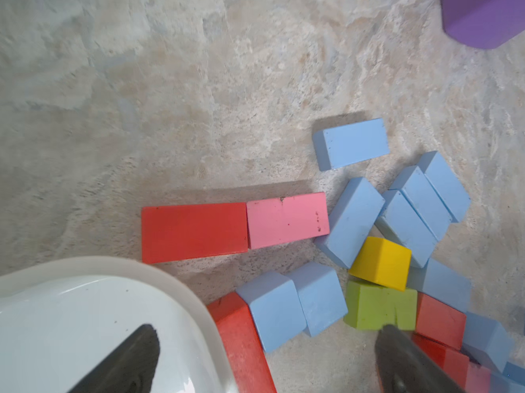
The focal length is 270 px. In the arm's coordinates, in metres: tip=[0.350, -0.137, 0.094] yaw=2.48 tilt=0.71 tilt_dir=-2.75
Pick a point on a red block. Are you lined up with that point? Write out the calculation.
Red block: at (230, 311)
Spot straight below the gripper: (219, 286)
Gap right in the picture ≈ 0.001 m
Gap up in the picture ≈ -0.008 m
Picture right, in the arm's axes = (cos(yaw), sin(yaw)) = (cos(2.48), sin(2.48)) = (-0.789, 0.614)
Picture up, in the arm's axes = (-sin(yaw), cos(yaw)) = (-0.614, -0.789)
Move = gap right × picture right + gap up × picture up = 0.001 × (-0.789, 0.614) + (-0.008) × (-0.614, -0.789) = (0.004, 0.007) m
Target = tip + move = (0.350, -0.137) + (0.004, 0.007) = (0.354, -0.130) m
Length of the move = √(0.004² + 0.007²) = 0.008 m
Lined up (within 0.02 m)? 0.008 < 0.02, so yes
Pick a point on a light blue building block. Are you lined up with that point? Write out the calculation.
Light blue building block: at (354, 213)
Spot straight below the gripper: (219, 286)
Gap right in the picture ≈ 0.094 m
Gap up in the picture ≈ 0.043 m
Picture right, in the arm's axes = (cos(yaw), sin(yaw)) = (cos(2.48), sin(2.48)) = (-0.789, 0.614)
Picture up, in the arm's axes = (-sin(yaw), cos(yaw)) = (-0.614, -0.789)
Move = gap right × picture right + gap up × picture up = 0.094 × (-0.789, 0.614) + 0.043 × (-0.614, -0.789) = (-0.101, 0.024) m
Target = tip + move = (0.350, -0.137) + (-0.101, 0.024) = (0.249, -0.113) m
Length of the move = √((-0.101)² + 0.024²) = 0.104 m
Lined up (within 0.02 m)? 0.104 ≥ 0.02, so no
